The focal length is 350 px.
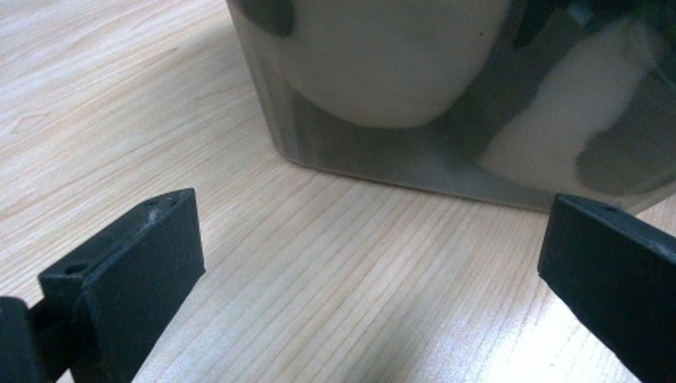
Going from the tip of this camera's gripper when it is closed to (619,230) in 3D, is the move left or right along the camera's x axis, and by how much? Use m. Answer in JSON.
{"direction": "right", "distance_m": 0.047}

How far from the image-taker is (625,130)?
0.123 metres

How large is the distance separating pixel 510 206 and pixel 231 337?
14.7cm

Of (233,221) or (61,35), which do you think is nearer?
(233,221)

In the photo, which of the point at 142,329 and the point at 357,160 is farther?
the point at 357,160

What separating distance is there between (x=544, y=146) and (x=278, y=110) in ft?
0.375

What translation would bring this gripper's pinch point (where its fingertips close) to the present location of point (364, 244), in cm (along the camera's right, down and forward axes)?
(0.3, 1.8, 5.0)

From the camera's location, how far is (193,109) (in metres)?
0.215

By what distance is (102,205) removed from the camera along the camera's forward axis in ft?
0.568

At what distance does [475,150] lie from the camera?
14.9 cm

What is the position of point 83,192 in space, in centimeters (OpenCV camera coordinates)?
(-13.1, 0.0, 17.7)

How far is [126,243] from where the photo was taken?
0.065 m

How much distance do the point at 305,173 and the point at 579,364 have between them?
0.481 feet

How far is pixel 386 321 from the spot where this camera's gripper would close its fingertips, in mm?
56

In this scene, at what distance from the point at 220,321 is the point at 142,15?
10.30 inches

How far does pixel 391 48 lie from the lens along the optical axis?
0.389 feet

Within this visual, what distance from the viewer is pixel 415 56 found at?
0.119 metres

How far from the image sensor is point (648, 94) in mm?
111

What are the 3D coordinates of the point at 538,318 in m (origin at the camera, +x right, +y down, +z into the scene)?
(0.084, 0.053, 0.145)

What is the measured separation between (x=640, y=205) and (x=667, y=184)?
16 mm

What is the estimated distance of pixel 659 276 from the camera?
2.45 inches

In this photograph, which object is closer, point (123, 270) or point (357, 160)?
point (123, 270)

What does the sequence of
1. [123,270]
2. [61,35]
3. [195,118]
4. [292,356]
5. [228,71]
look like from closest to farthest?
[123,270] → [292,356] → [195,118] → [228,71] → [61,35]

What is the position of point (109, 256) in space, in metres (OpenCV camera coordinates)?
(-0.041, 0.011, 0.061)

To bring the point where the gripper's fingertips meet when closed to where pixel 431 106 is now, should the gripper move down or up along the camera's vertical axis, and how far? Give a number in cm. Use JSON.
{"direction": "up", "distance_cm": 4.1}

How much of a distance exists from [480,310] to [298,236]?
8.7 centimetres

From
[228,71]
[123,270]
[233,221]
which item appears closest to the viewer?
[123,270]
